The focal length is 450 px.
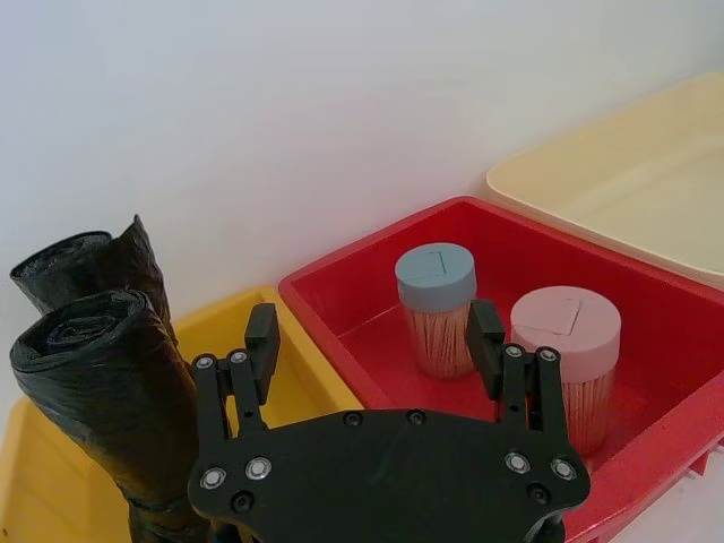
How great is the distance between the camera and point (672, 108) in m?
0.495

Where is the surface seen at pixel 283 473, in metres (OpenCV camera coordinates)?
(-0.018, 0.046, 0.097)

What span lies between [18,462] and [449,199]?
1.106 feet

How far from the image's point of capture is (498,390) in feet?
0.471

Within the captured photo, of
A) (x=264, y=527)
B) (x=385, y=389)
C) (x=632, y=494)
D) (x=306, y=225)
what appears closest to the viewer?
(x=264, y=527)

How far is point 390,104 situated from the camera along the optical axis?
356mm

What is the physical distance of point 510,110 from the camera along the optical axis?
0.413 metres

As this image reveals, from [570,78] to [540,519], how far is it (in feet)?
1.457

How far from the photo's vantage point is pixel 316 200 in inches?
13.90

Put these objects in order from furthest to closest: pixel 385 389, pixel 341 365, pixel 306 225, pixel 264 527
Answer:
pixel 306 225 → pixel 385 389 → pixel 341 365 → pixel 264 527

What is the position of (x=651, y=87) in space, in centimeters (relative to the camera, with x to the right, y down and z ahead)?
(31.5, -19.4, 48.4)

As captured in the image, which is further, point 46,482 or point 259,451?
point 46,482

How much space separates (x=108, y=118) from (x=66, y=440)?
20.8 centimetres

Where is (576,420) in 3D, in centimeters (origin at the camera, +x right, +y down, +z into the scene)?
(10.6, 7.8, 22.1)

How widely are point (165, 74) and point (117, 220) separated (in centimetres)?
9.8

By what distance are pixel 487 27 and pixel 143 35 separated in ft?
0.867

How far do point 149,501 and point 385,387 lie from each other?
0.167 meters

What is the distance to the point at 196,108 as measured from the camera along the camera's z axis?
29.1 cm

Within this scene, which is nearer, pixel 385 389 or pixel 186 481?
pixel 186 481

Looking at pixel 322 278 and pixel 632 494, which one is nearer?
pixel 632 494

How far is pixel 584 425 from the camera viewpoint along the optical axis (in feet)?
0.733

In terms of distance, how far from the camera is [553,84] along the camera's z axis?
1.387 ft

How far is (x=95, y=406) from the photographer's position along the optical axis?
5.67 inches
